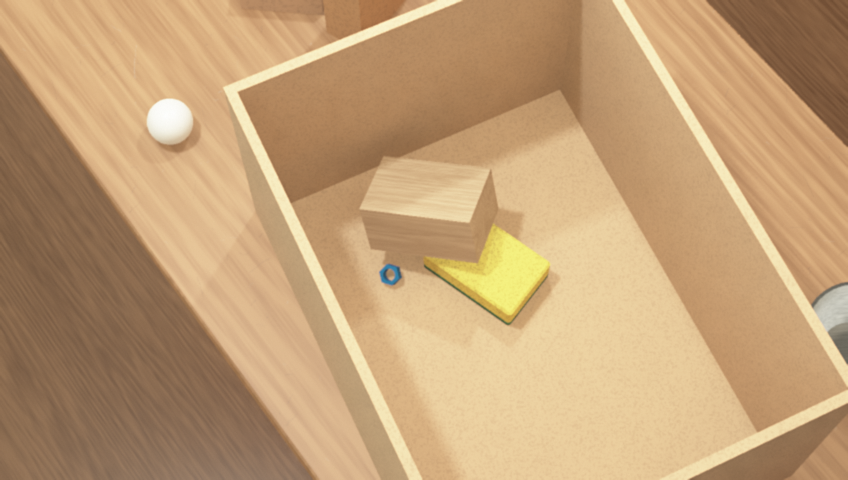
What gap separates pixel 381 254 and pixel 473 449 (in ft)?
0.61

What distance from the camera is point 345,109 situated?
3.891ft

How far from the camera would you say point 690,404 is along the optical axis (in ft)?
4.00

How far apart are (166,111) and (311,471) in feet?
1.10

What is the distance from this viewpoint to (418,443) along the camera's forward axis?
120.7 cm

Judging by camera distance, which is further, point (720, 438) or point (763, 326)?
point (720, 438)

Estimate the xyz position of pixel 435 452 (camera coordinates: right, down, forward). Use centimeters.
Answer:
(0.9, 17.2, 120.4)

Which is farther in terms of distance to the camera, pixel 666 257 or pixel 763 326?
pixel 666 257

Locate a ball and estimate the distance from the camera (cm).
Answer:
(170, 121), 128.4 cm

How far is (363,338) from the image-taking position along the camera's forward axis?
4.075 feet

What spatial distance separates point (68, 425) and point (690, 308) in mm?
1120

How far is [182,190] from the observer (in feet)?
4.26

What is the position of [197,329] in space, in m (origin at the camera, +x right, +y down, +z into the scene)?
(-0.324, 0.128, 2.131)

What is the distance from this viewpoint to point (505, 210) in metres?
1.29

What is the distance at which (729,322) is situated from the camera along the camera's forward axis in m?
1.16

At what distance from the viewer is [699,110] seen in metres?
1.33

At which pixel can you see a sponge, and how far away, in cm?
(496, 275), 123.4 cm

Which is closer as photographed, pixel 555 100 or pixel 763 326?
pixel 763 326

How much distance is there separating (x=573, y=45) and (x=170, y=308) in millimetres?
1055
